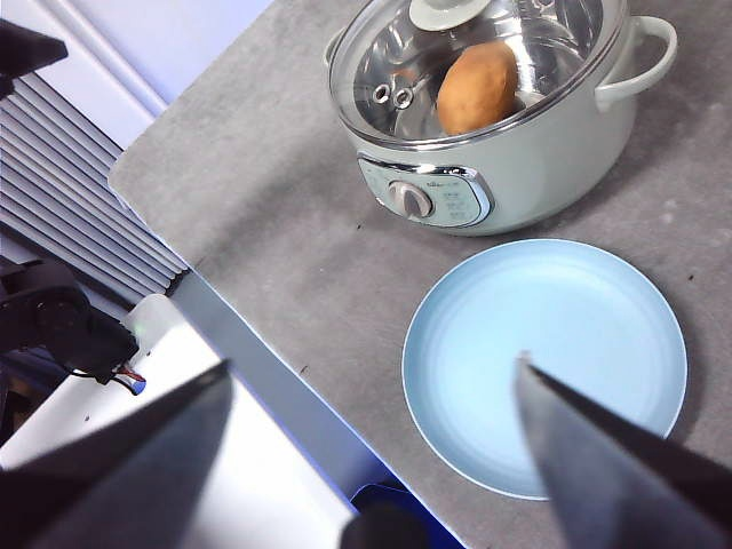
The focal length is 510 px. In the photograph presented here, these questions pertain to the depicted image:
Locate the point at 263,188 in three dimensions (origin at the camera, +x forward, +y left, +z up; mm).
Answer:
(641, 139, 105)

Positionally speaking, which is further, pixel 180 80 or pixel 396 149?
pixel 180 80

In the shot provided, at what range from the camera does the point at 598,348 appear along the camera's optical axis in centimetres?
38.3

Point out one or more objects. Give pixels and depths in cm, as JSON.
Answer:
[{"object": "orange-brown potato", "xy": [479, 86], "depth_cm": 43.0}, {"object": "plate", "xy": [549, 366], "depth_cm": 39.1}]

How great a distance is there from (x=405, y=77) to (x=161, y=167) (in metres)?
0.424

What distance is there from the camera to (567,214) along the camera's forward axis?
45.3 cm

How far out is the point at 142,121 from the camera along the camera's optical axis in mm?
1460

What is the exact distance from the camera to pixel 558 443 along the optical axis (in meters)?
0.108

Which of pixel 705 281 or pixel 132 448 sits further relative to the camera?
pixel 705 281

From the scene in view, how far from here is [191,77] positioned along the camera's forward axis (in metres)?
1.484

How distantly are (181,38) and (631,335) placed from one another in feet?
4.695

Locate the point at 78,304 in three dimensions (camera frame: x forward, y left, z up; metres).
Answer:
(0.493, 0.282, -0.030)

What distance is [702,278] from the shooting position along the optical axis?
38.2 cm

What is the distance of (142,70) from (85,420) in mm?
1133

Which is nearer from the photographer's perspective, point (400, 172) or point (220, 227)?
point (400, 172)

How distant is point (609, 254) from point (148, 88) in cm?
139.7

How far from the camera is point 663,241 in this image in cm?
40.7

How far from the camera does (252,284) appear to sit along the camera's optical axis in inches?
22.35
